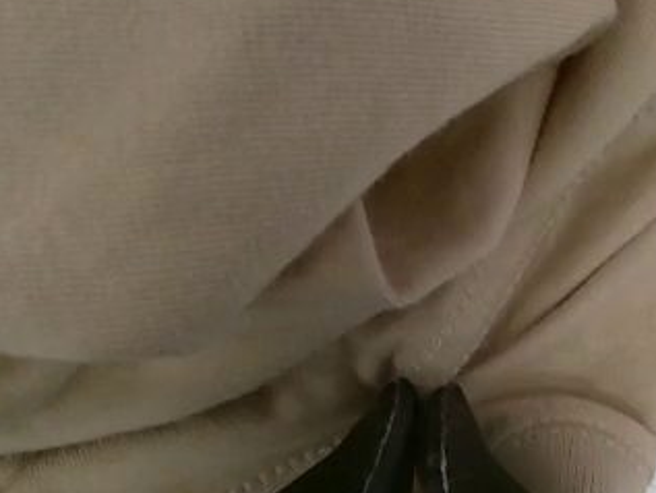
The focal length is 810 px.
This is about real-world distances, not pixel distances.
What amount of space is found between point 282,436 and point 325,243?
4.6cm

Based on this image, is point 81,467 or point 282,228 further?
point 81,467

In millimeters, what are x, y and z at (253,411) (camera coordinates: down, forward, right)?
(27, 133, -12)

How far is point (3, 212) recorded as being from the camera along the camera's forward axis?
3.50 inches

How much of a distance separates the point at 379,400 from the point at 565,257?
3.9 centimetres

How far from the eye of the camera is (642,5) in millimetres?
108

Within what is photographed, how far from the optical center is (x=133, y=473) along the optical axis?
5.36 inches

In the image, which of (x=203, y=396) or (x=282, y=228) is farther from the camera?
(x=203, y=396)

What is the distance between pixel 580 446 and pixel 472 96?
0.068m

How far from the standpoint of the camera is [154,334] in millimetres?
93

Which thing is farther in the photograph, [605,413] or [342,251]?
[605,413]

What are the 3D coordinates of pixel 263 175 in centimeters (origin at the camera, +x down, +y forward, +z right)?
(-0.7, 8.9, -0.7)

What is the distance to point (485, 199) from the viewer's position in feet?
0.370

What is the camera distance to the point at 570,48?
10.3cm

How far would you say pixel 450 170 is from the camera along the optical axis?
113 mm

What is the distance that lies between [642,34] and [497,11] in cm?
2.8

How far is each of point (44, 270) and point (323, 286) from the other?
0.113 feet

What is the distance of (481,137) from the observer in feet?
0.366

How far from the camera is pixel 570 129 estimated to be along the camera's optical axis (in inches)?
4.58

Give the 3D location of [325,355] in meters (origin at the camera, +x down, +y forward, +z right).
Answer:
(0.017, 0.130, 0.000)

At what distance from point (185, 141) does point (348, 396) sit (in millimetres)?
62
